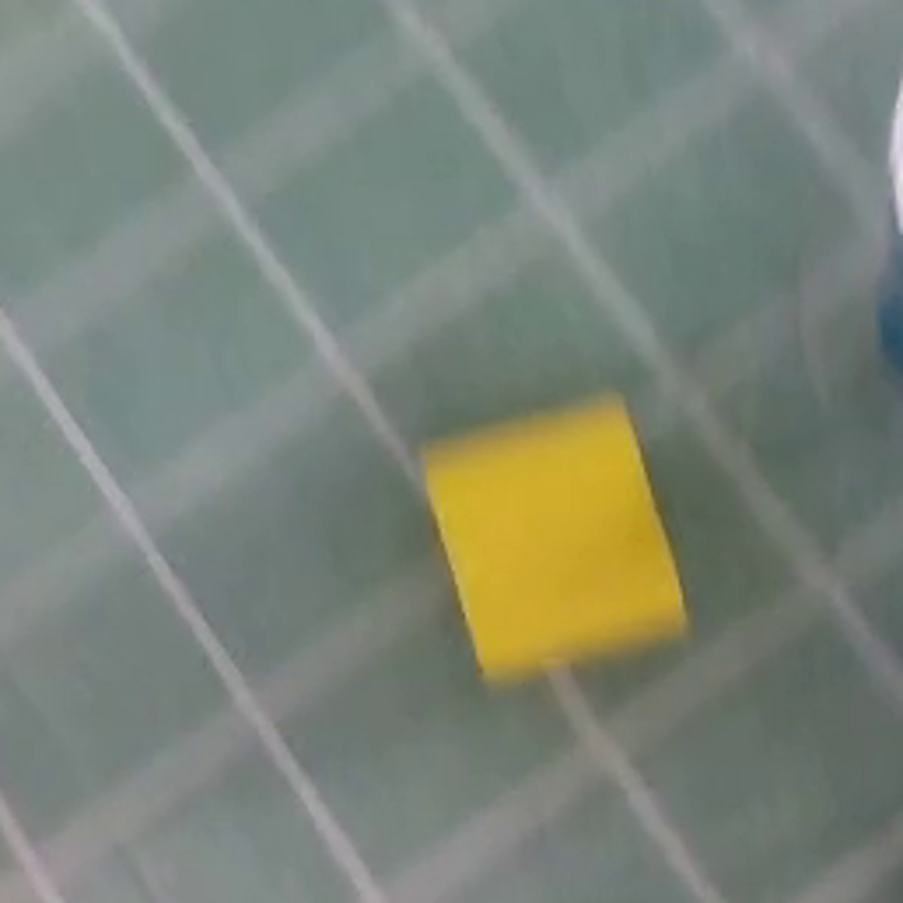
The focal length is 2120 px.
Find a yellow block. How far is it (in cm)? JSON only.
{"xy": [544, 509], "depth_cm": 36.1}
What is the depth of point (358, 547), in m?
0.400
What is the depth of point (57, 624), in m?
0.403
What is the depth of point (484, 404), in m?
0.403
